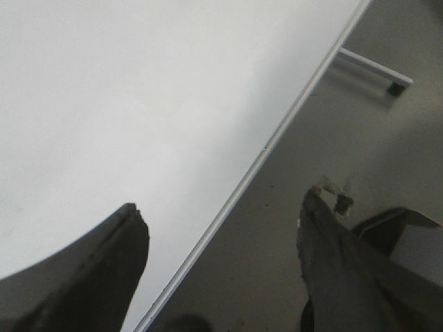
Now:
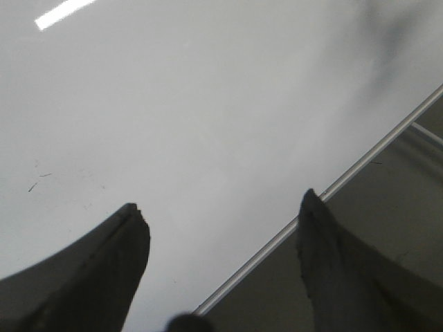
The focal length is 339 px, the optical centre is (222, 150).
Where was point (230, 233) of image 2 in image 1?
[175, 215]
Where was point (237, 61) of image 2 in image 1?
[135, 35]
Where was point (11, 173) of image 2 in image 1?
out of view
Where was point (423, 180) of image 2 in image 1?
[357, 102]
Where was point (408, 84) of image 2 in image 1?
[325, 19]
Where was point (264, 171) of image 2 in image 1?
[196, 145]
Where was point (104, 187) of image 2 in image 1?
[16, 212]
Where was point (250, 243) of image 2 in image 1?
[199, 218]
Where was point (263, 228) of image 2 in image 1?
[209, 200]
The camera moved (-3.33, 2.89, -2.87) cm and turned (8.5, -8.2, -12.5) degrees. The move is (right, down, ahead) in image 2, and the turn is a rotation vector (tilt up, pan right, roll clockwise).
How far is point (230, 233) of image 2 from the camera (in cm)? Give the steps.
Same point in image 1: (175, 215)
Lens distortion: small
Corrected for the turn = (175, 215) rotated by (-8.5, 8.2, 12.5) degrees = (204, 261)
Shift in y = 261 - 233 = 28 px
Pixels from centre = 261 - 150 = 111 px
Depth = (focal length * move down - pixels from centre * move ahead) / shift = (339 * 2.89 - 111 * (-2.87)) / 28 = (979.71 - (-318.57)) / 28 = 1298.28 / 28 = 46.4 cm
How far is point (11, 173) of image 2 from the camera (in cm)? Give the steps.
Same point in image 1: out of view, so can't triangulate
Estimated depth: about 32.0 cm
